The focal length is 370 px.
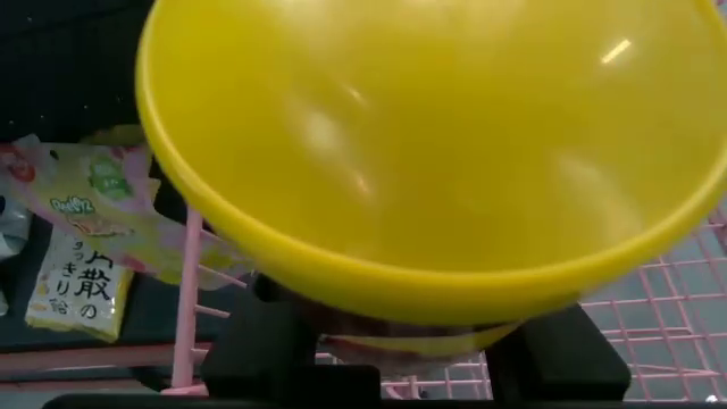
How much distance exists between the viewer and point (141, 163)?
0.26 m

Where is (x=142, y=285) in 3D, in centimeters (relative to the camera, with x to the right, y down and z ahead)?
(-25.9, 9.8, 44.0)

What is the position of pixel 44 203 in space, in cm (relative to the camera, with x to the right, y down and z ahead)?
(-26.7, 0.0, 31.4)

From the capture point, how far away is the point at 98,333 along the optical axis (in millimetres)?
422

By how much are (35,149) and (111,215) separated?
0.07 metres

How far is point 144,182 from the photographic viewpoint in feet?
0.84

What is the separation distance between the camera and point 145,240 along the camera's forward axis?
0.32 metres

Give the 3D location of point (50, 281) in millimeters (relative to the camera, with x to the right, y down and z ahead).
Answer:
(-366, 92, 438)

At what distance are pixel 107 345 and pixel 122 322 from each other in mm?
33

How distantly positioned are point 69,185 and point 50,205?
0.04 metres

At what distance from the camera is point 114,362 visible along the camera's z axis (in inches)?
17.65

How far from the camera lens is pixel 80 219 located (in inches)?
12.56

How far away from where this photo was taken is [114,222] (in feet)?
1.00

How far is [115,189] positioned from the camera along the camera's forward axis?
268mm

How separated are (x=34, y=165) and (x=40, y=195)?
31 mm

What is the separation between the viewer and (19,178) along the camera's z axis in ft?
1.01
